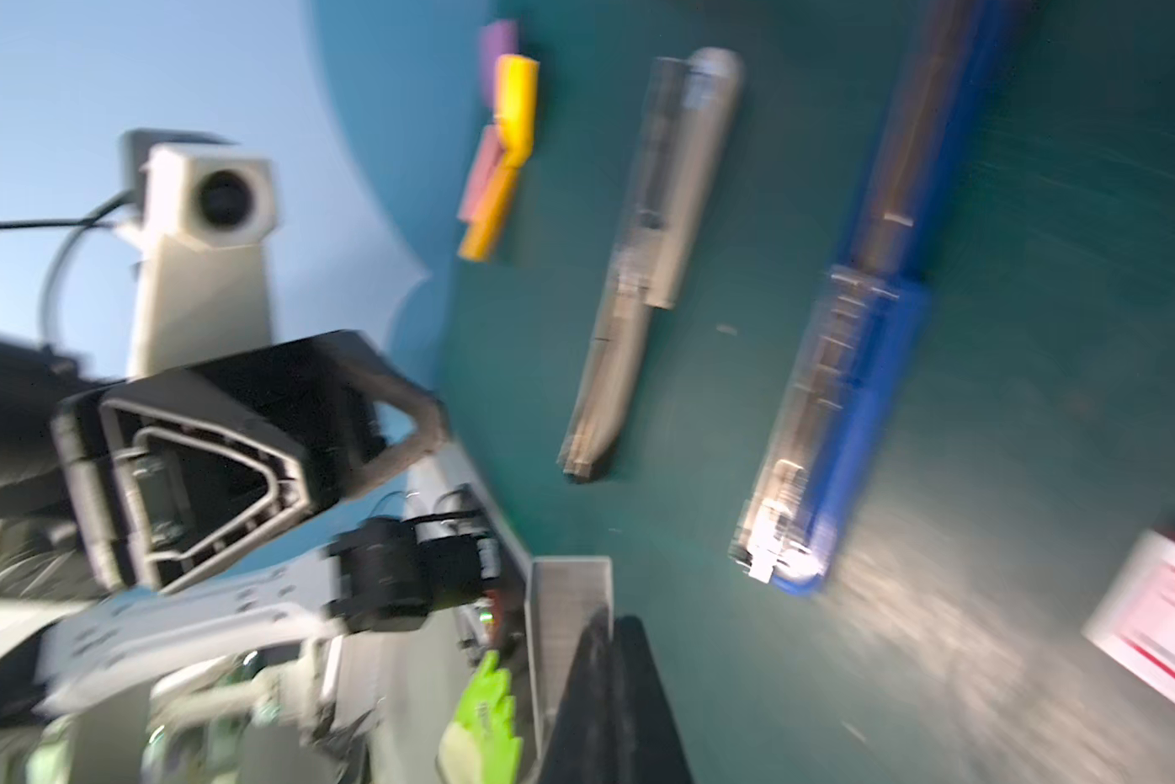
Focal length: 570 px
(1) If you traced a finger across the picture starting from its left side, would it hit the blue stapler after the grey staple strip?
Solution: Yes.
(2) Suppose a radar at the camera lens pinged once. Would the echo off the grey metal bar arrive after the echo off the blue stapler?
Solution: Yes.
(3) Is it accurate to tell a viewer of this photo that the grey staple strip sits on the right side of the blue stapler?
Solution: No.
